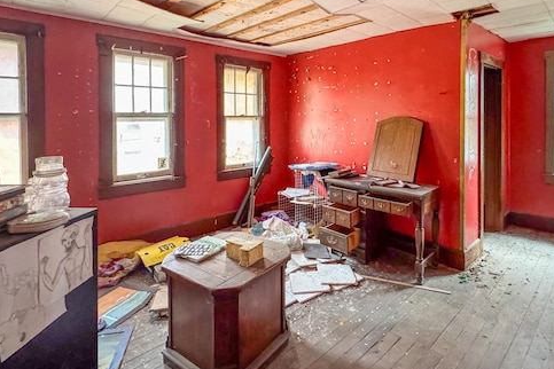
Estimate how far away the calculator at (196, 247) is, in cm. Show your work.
Opposite edges: (176, 257), (222, 239)
Actual span: about 32.4 cm
Apparent span = sqrt((222 - 176)^2 + (257 - 239)^2) = 49 px
Focal length: about 330 px
Depth = focal length * actual span / apparent span = 330 * 32.4 / 49 = 218.2 cm
